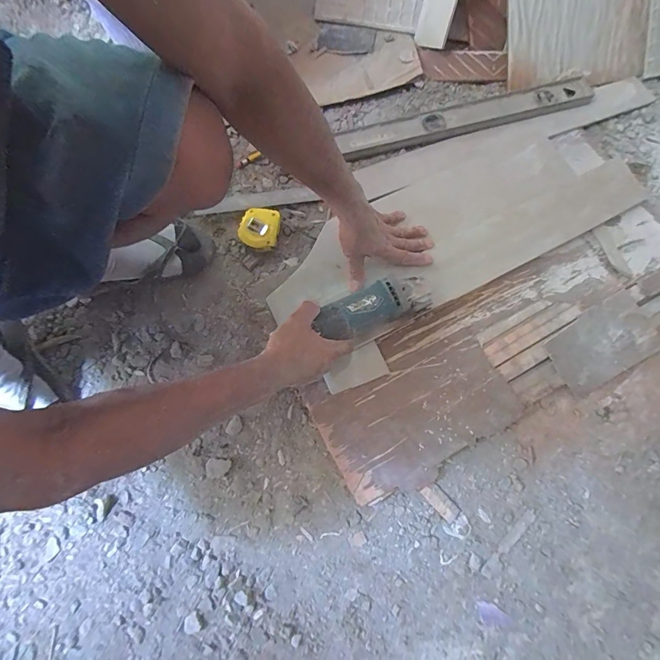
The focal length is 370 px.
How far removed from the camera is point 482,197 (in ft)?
2.19

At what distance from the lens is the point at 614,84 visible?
2.422 ft

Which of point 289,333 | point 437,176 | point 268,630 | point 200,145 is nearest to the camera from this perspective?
point 200,145

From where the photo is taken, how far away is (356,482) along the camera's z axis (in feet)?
1.82

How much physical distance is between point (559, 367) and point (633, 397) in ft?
0.43

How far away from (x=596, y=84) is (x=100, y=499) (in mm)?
1168

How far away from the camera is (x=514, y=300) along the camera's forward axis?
24.41 inches

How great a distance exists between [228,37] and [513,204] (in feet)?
1.80

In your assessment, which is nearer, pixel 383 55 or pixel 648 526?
pixel 648 526

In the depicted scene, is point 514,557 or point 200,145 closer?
point 200,145

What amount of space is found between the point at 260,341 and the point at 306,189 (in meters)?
0.29

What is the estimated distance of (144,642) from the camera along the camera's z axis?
51.9 centimetres

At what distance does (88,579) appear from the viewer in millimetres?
540

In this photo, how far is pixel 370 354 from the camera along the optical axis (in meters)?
0.59

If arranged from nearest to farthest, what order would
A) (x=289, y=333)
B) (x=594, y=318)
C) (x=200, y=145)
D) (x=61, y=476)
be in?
(x=61, y=476) < (x=200, y=145) < (x=289, y=333) < (x=594, y=318)

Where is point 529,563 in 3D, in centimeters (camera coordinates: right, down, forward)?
(29.1, 34.2, 54.1)

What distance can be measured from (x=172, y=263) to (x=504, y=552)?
2.259ft

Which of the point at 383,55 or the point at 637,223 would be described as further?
the point at 383,55

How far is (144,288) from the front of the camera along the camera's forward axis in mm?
647

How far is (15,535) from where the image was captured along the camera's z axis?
560mm

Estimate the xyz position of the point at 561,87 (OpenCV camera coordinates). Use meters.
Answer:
(0.454, -0.475, 0.726)

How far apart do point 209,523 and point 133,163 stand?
1.643 feet

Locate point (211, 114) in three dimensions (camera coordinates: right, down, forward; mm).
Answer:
(-108, -196, 336)
